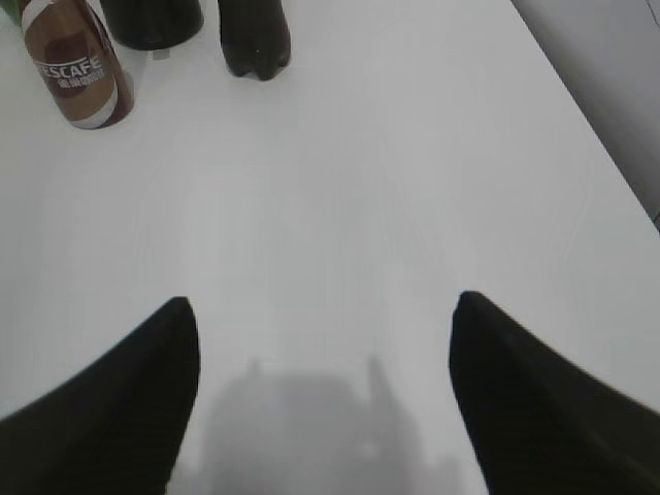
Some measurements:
### So is pixel 437,152 further from the camera than 87 centimetres, would you say? Answer yes or no.
No

### Let me know the depth of pixel 430,211. (in centimeters) A rough figure will do.
33 centimetres

### Tell which is farther away: pixel 27,41 or pixel 71,118.
Pixel 71,118

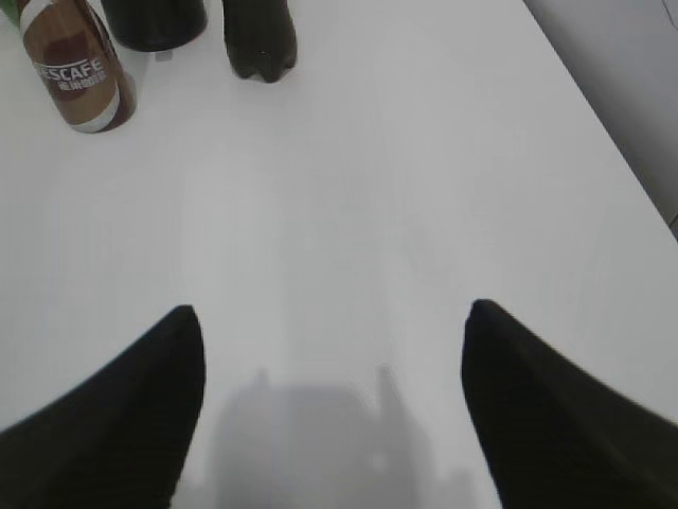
### So is pixel 377,296 further from the camera than 12 centimetres, would you say? Answer yes or no.
Yes

### Let me know the depth of pixel 467,259. (in centimeters) A rough figure will do.
31 centimetres

### Tell which is farther away: pixel 92,239 or pixel 212,145.
Pixel 212,145

